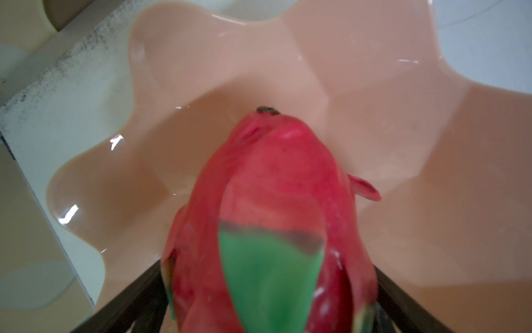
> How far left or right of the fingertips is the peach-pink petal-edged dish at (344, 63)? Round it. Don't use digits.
Right by four centimetres.
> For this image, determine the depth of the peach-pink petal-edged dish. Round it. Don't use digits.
Nine centimetres.
